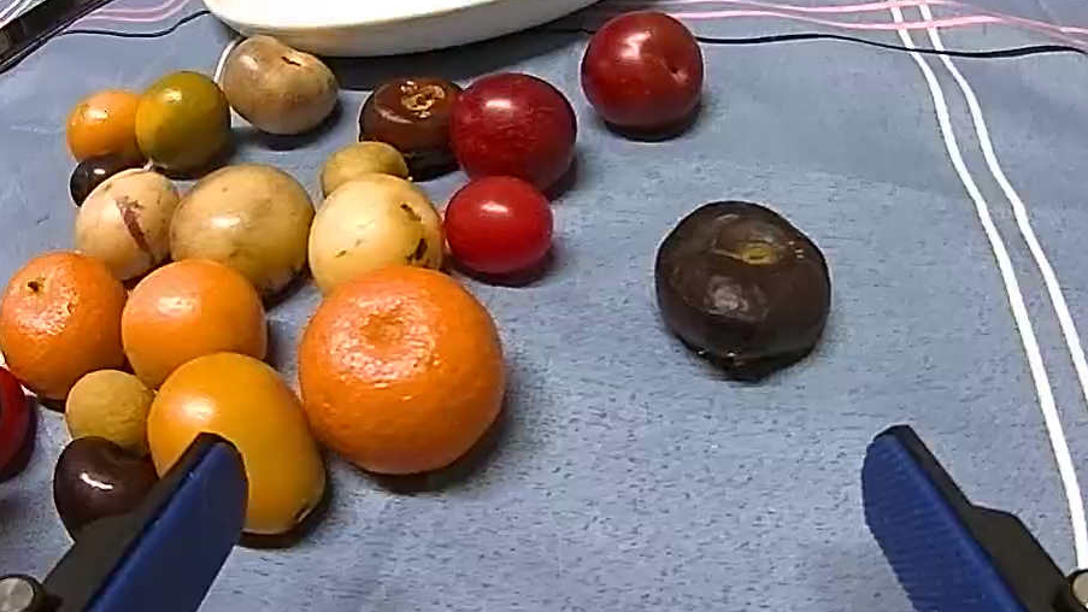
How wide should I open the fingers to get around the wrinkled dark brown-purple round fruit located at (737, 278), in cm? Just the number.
4.5
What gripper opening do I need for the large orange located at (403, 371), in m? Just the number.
0.043
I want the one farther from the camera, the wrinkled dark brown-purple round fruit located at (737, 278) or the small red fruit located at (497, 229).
small red fruit
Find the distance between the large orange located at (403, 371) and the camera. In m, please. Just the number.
0.142
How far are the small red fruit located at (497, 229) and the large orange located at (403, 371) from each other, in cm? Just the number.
6.2
